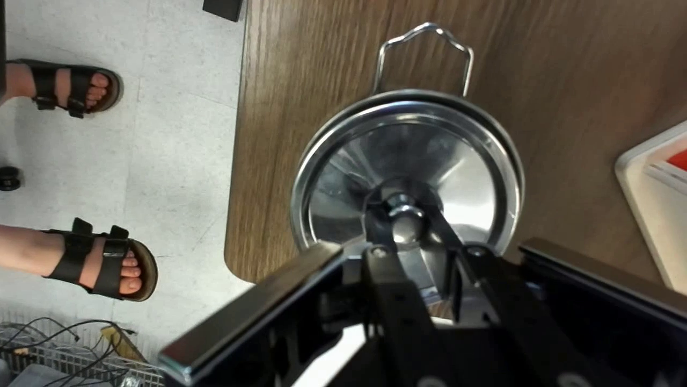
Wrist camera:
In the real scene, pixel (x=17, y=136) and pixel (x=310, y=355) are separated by 110 centimeters, point to point.
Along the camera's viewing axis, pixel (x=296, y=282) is 11 centimeters out.
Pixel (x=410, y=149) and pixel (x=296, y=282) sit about 8 centimeters from each other.
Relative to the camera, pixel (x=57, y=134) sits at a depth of 89 centimeters.
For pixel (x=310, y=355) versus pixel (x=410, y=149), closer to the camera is pixel (x=310, y=355).
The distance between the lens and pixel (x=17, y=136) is 90 centimeters.
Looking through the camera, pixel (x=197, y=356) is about 8 centimeters away.
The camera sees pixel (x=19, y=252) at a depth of 59 centimeters.
